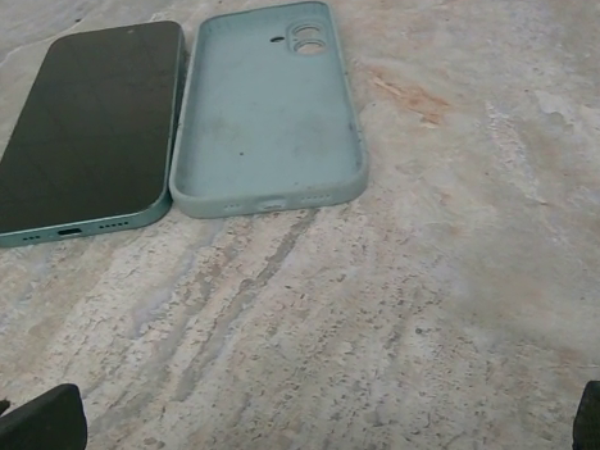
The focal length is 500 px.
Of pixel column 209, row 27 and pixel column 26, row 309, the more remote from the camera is pixel column 209, row 27.
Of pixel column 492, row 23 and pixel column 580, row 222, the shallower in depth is pixel column 580, row 222.
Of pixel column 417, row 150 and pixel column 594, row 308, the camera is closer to pixel column 594, row 308.
